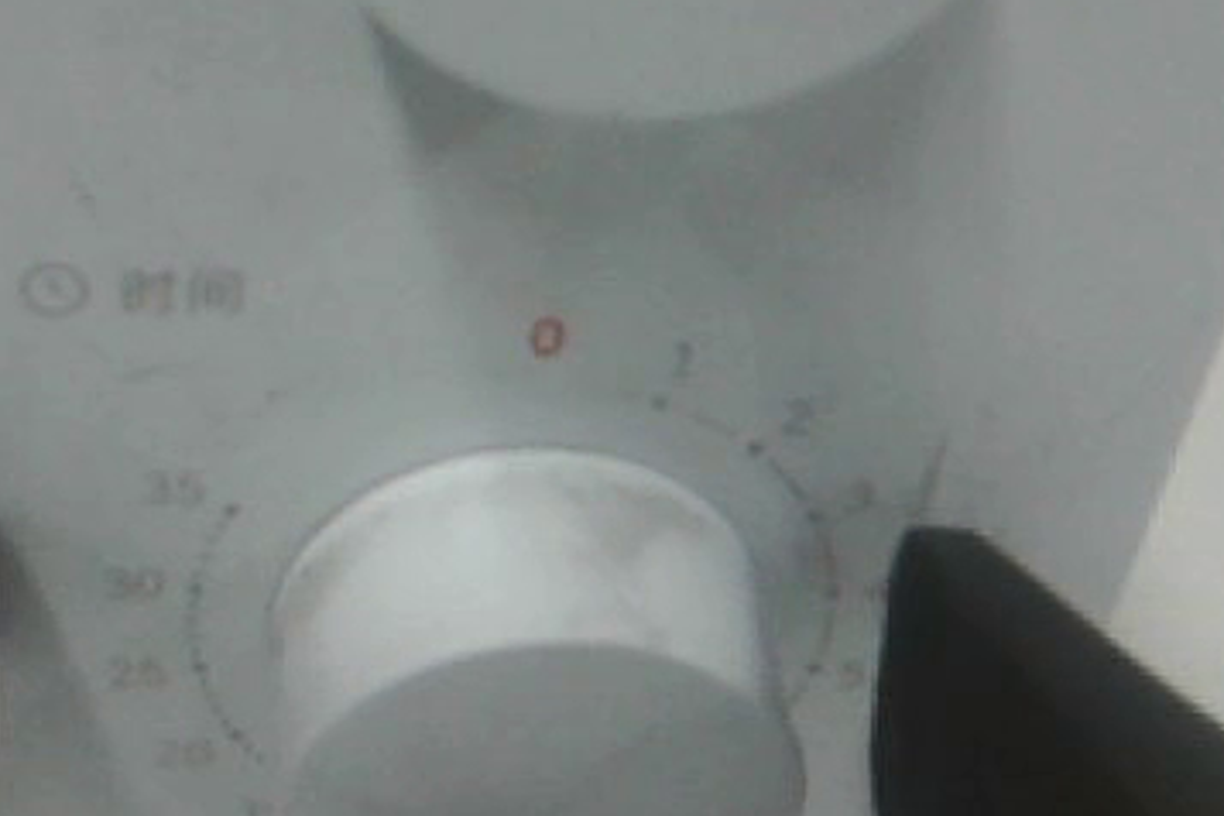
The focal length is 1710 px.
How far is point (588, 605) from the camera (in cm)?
11.1
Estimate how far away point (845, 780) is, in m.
0.14
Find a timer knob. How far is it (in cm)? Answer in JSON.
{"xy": [540, 742], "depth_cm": 11.4}
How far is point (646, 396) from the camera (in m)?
0.12
